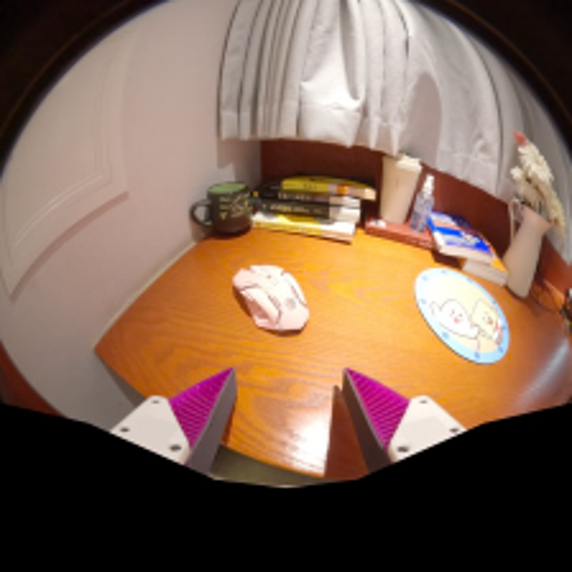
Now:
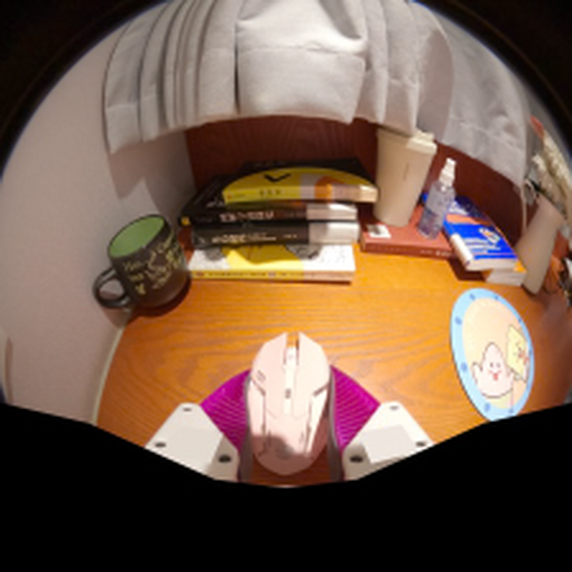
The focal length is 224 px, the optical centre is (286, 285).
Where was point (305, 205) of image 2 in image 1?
[329, 195]
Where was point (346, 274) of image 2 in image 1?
[346, 235]
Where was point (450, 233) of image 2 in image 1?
[433, 230]
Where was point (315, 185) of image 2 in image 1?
[337, 185]
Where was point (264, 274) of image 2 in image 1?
[297, 228]
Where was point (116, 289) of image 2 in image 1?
[202, 216]
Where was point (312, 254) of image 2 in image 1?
[329, 223]
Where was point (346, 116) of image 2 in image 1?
[347, 144]
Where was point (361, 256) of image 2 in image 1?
[363, 236]
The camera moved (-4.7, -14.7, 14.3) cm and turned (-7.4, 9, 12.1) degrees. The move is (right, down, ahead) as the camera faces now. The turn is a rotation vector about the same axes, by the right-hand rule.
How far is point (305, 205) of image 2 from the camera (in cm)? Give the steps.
In image 1: (329, 195)
Lens distortion: too large to triangulate
Depth ≈ 26.4 cm
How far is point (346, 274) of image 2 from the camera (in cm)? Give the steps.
In image 1: (346, 235)
Lens distortion: small
With the camera's turn undone = (346, 235) rotated by (7.4, -9, -12.1) degrees = (296, 197)
Disparity in y = 197 - 274 = -77 px
Pixels from centre = 197 - 285 = -88 px
Depth = (focal length × move down - pixels from centre × move ahead) / disparity = (224 × (-14.7) - (-88) × 14.3) / (-77) = (-3292.8 - (-1258.4)) / (-77) = -2034.4 / (-77) = 26.4 cm
